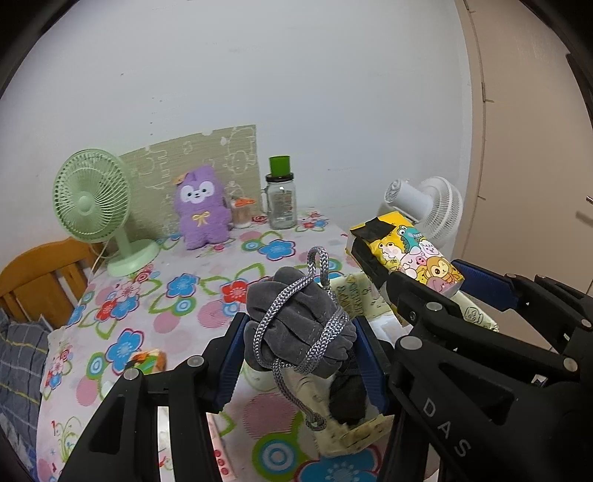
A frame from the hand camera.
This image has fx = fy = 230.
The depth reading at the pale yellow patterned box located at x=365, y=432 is 109 millimetres.
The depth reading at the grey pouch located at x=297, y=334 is 98 millimetres.
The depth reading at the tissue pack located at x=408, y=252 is 134 millimetres.
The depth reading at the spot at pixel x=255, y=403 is 220 millimetres.
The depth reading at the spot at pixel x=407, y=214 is 712 millimetres.
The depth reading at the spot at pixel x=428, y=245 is 137 millimetres.
